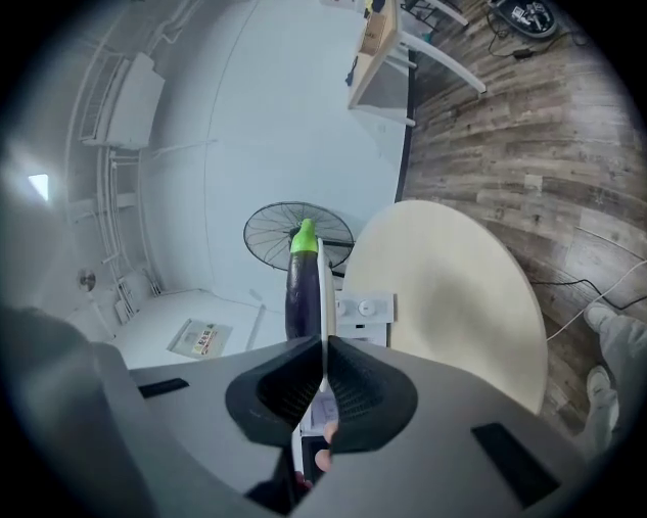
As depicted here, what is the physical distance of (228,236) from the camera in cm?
154.0

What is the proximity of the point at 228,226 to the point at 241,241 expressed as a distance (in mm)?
221

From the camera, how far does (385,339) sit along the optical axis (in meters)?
0.39

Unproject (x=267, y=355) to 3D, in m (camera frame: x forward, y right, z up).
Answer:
(0.075, -0.031, -0.053)

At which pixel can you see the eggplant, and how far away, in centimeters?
[299,288], 14.3 centimeters

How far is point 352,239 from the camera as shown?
1.21 metres

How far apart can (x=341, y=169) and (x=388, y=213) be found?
119.7 centimetres

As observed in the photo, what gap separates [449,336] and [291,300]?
0.30 metres

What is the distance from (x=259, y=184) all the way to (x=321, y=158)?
0.67 meters

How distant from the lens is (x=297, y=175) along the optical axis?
4.625 ft

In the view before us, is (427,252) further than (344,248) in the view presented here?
No

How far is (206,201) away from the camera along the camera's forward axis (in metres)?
1.38

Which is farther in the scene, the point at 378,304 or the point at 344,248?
the point at 344,248

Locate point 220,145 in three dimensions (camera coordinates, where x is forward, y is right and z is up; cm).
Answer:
(120.1, -105.0, 115.6)

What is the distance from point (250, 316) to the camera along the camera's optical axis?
1556mm

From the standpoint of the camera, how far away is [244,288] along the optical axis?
5.828 feet

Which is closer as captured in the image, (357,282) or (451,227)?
(451,227)

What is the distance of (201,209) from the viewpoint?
55.20 inches
